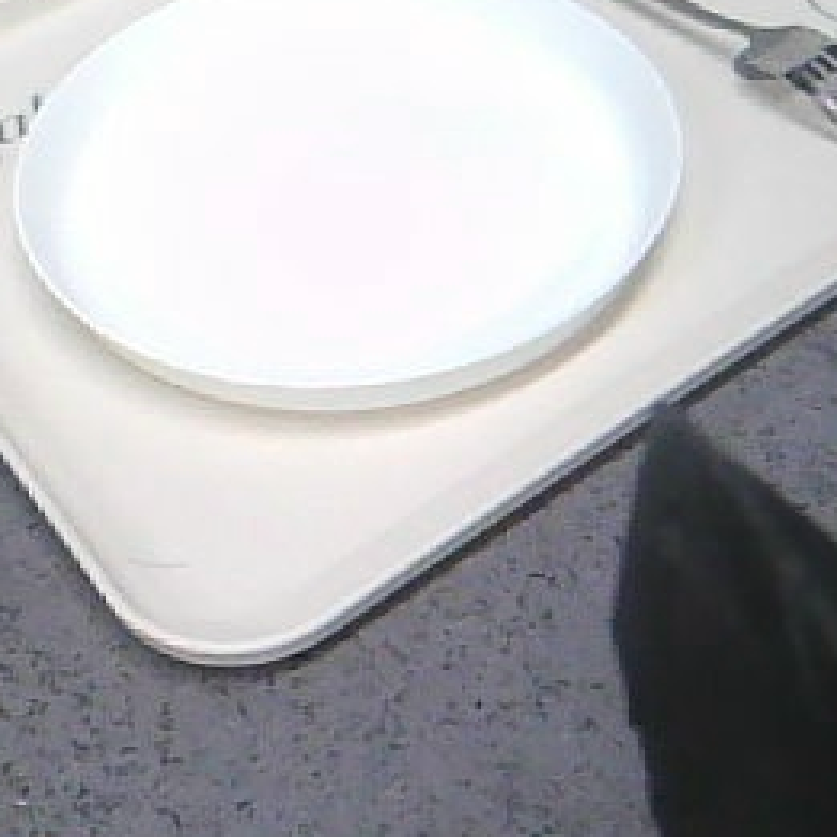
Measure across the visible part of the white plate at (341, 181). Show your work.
Physical span ≈ 18.0 cm
Edges: (17, 186), (675, 186)
Apparent span = 675 − 17 = 658 px
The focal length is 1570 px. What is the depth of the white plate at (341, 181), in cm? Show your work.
Distance from the camera = focal length × physical span ÷ apparent span = 1570 × 18.0 ÷ 658 = 42.9 cm
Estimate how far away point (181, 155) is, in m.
0.465
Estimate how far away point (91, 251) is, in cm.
43.2
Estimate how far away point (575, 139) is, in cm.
44.9
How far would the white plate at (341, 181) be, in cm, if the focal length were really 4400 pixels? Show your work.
Distance from the camera = focal length × physical span ÷ apparent span = 4400 × 18.0 ÷ 658 = 120.4 cm
